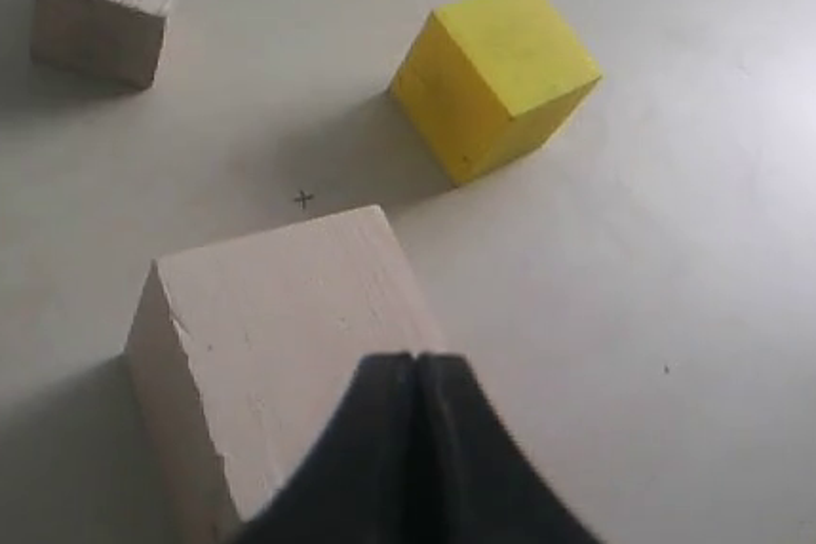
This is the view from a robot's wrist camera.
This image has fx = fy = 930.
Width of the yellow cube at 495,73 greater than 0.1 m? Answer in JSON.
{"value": false}

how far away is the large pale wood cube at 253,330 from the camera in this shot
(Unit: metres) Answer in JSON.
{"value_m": 0.276}

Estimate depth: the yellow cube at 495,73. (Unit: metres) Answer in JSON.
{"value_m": 0.394}

